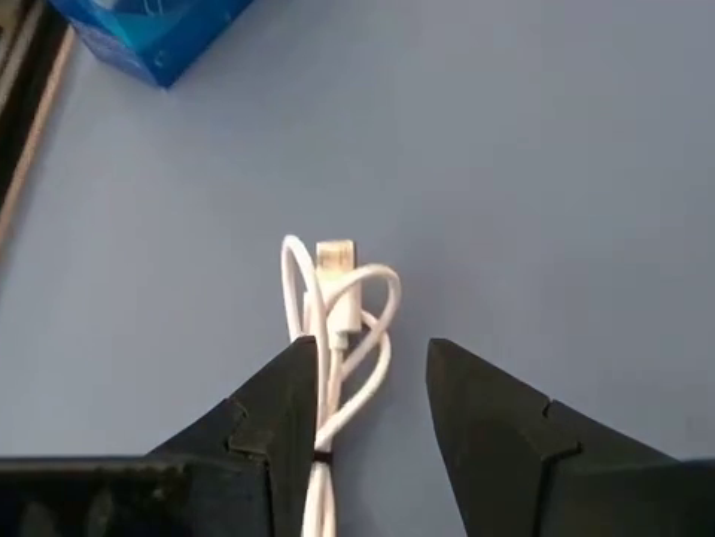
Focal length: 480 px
**Question:** Which has the larger distance to the camera, the spot at (155,36) or the spot at (313,191)?
**Answer:** That would be the spot at (155,36).

**Question:** Given the spot at (483,478) and the spot at (118,91), return the one closer to the camera.
**Answer:** I'd say the spot at (483,478).

**Question:** Please tell me whether the spot at (534,484) or the spot at (15,327) is farther from the camera.
**Answer:** That would be the spot at (15,327).

**Question:** Not the pixel distance, the real one: how far is the spot at (313,191) from the spot at (179,306)?
**Answer:** Around 3 inches.

**Question:** If I'm looking through this camera, how far away is the spot at (179,306)?
**Answer:** 7 inches.

